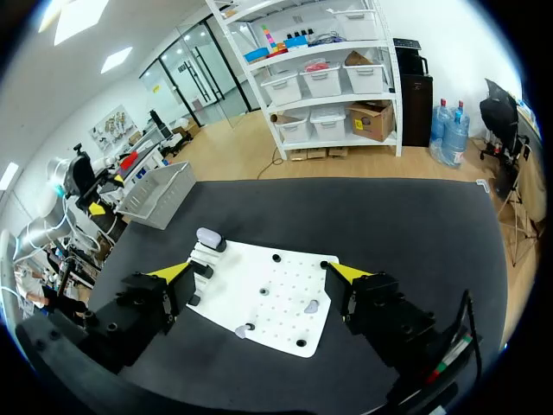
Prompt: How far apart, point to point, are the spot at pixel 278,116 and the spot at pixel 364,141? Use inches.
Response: 30.4 in.

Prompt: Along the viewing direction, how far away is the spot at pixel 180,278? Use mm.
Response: 85 mm.

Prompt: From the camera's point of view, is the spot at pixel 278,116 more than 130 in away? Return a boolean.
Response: False

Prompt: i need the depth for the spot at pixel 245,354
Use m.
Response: 0.199 m.

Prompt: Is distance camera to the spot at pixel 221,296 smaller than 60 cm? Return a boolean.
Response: True

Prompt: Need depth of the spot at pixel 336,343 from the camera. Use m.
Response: 0.173 m.

